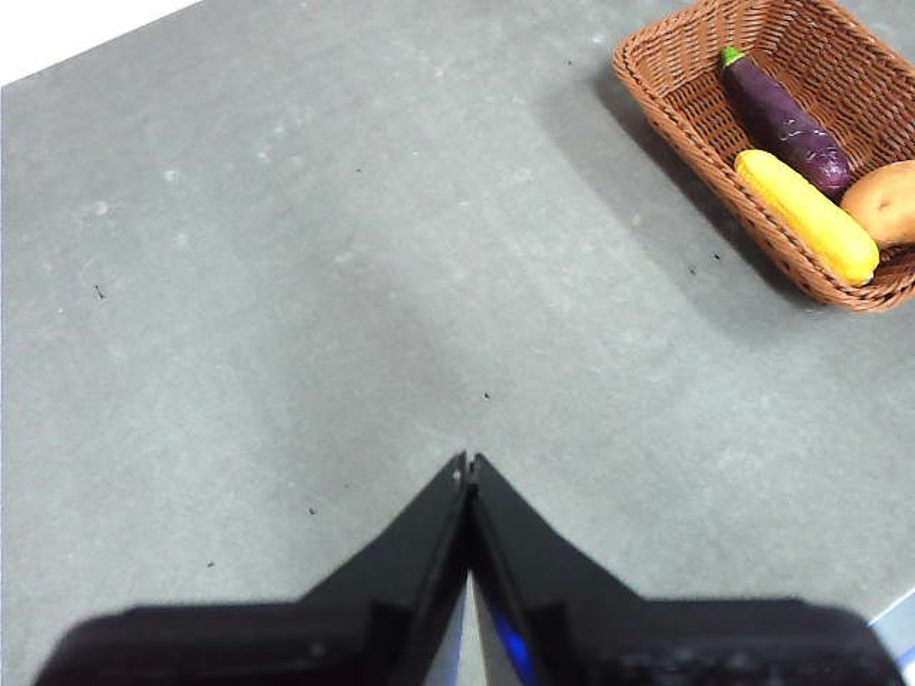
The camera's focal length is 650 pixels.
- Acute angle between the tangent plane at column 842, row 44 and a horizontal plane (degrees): 74
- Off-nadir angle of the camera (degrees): 26
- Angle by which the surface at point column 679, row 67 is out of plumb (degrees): 21
